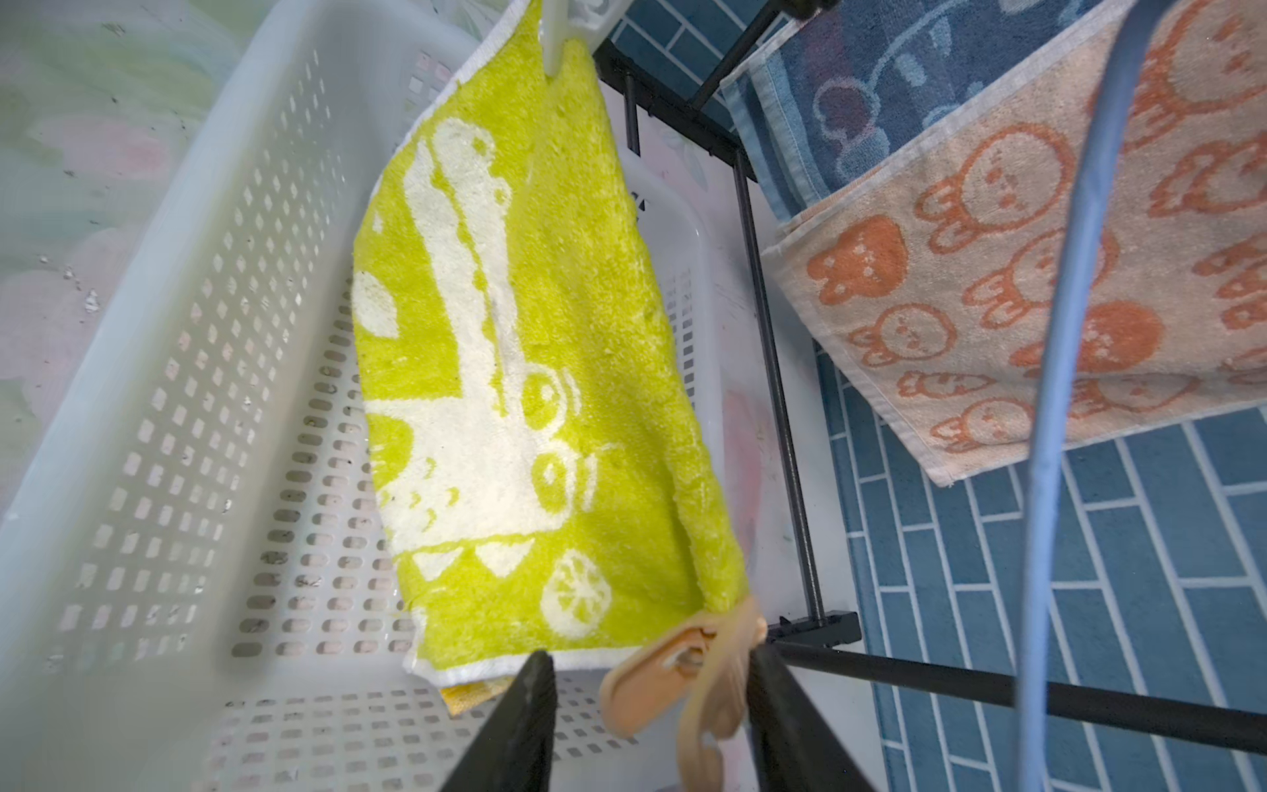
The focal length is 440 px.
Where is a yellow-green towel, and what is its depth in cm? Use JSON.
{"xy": [552, 504], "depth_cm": 20.6}
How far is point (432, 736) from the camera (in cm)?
19.0
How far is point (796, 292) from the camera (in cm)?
32.9
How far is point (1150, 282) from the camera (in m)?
0.240
